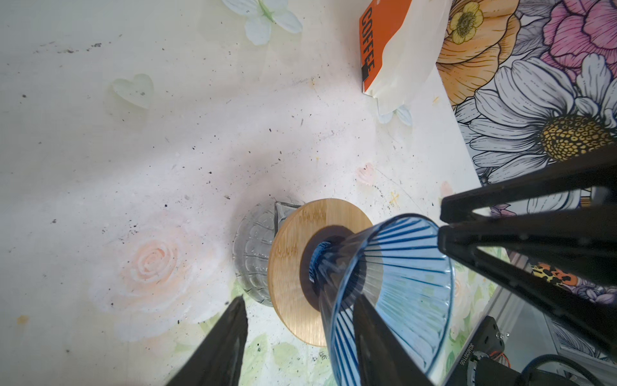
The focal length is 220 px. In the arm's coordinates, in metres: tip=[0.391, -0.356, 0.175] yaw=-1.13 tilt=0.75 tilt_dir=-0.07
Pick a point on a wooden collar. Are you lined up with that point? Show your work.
Wooden collar: pixel (293, 254)
Spot straight below the gripper: (262, 281)
Gap right in the image ≈ 0.020 m
Gap up in the image ≈ 0.016 m
Image right, in the arm's axes = (cos(yaw), sin(yaw)) = (cos(-1.13), sin(-1.13)) = (0.427, -0.904)
Image up, in the arm's axes = (-sin(yaw), cos(yaw)) = (0.904, 0.427)
Move = gap right × image right + gap up × image up = 0.020 × (0.427, -0.904) + 0.016 × (0.904, 0.427) = (0.023, -0.011) m
Target = tip + move = (0.391, -0.356) + (0.023, -0.011) = (0.414, -0.367) m
Distance to move = √(0.023² + (-0.011)²) = 0.025 m
Lined up (within 0.02 m)? 0.025 ≥ 0.02, so no
